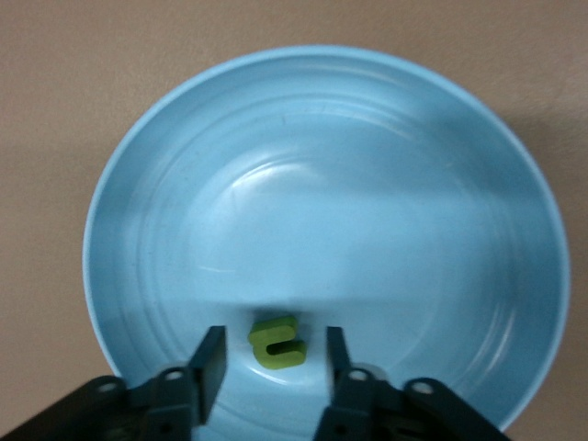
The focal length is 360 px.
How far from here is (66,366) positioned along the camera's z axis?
20.1cm

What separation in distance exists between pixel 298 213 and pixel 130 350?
105 millimetres

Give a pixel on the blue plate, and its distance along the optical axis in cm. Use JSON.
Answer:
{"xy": [184, 230], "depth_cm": 16.8}

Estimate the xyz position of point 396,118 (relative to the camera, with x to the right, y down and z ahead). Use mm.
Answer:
(39, -42, 140)

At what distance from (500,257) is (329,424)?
10.3cm

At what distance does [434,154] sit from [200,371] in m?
0.121

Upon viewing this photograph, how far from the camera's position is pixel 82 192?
0.571 feet

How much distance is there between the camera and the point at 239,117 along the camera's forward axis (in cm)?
14.8

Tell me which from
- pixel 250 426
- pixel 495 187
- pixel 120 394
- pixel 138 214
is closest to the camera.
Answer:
pixel 120 394

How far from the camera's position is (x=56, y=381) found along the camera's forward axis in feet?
0.672

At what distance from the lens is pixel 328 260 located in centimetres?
16.5

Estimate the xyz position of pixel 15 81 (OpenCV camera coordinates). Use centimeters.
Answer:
(-13.1, -6.6, 16.4)

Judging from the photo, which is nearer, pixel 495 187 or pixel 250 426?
pixel 495 187

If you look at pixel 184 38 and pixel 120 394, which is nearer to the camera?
pixel 120 394

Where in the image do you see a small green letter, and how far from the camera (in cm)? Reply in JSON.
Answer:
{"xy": [277, 342], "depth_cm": 16.9}

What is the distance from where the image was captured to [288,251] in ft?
0.545

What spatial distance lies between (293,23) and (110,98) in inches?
3.50

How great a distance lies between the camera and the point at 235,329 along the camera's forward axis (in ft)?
0.589

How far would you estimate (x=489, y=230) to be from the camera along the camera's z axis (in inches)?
5.75
